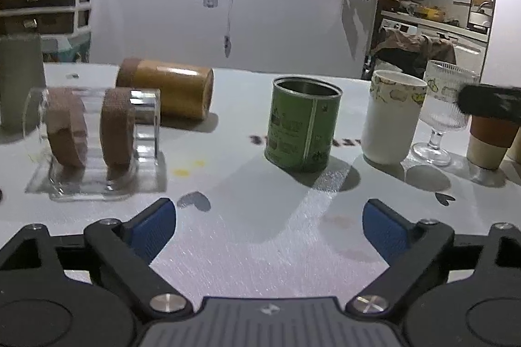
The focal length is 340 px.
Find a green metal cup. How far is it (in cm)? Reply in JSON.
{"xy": [303, 130], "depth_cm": 33.8}
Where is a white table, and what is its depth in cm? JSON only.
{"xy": [251, 229], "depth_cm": 25.9}
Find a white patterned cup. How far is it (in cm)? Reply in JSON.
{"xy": [391, 121], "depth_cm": 35.9}
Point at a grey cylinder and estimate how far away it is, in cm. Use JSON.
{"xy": [19, 82], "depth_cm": 33.7}
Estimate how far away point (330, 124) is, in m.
0.35
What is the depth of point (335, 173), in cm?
35.8
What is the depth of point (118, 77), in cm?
41.2
